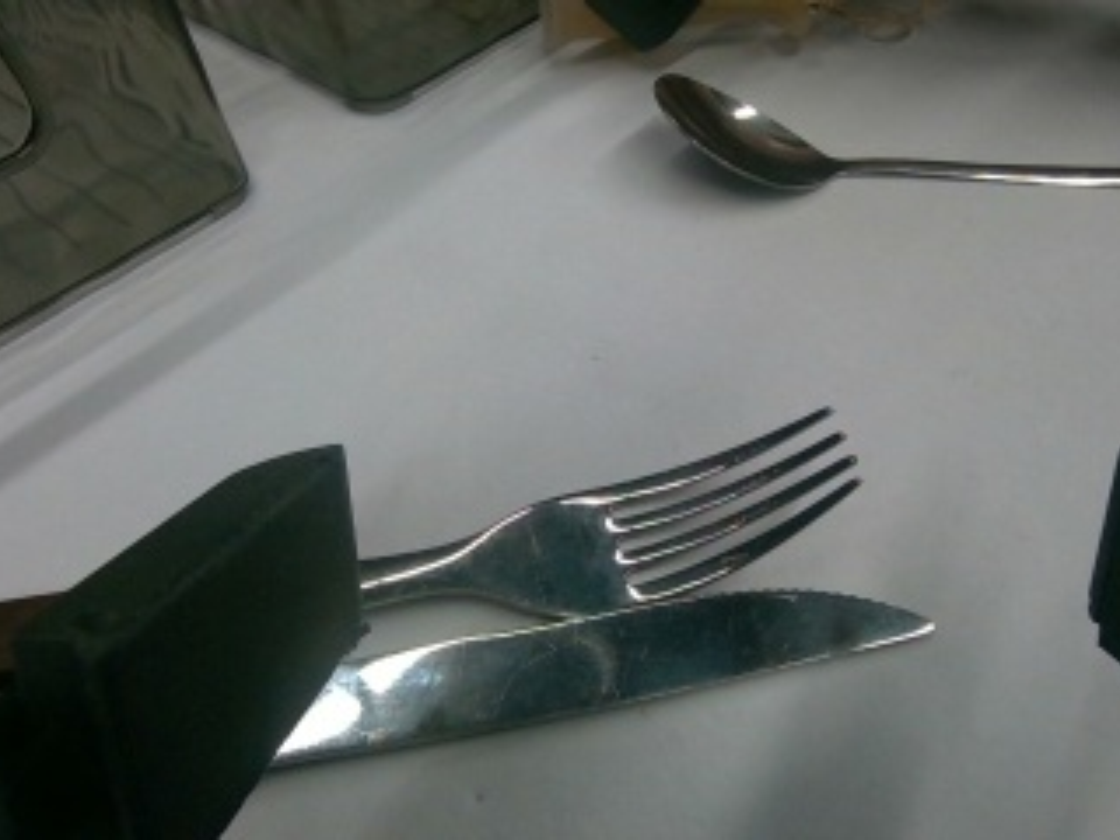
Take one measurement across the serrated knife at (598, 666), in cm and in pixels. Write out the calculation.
Actual size ~ 1.4 cm
Endpoints: (589, 619), (606, 708)
Apparent size = sqrt((606 - 589)**2 + (708 - 619)**2) = 91 px
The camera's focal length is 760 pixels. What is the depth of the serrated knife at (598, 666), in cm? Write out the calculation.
Depth = focal length * actual size / apparent size = 760 * 1.4 / 91 = 11.7 cm
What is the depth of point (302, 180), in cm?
18.9
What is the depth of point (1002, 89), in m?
0.238
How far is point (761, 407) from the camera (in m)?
0.157
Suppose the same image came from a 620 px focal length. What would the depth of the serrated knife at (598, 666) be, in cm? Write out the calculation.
Depth = focal length * actual size / apparent size = 620 * 1.4 / 91 = 9.5 cm
